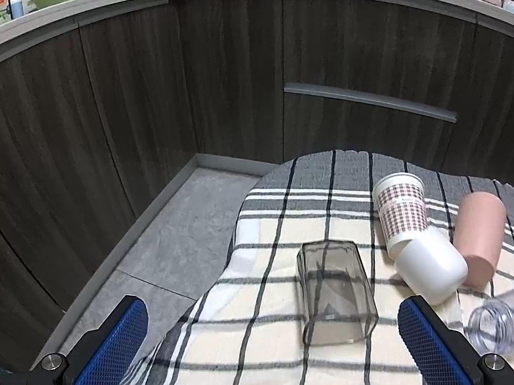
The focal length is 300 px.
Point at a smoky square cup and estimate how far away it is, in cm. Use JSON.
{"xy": [336, 293], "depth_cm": 26.3}
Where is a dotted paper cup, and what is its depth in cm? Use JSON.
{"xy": [400, 209], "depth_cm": 33.6}
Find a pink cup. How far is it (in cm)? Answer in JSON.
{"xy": [479, 240], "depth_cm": 29.0}
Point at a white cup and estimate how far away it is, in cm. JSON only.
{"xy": [430, 267], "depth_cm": 28.2}
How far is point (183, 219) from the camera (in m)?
1.117
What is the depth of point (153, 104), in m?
0.926
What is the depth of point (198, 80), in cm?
105.2
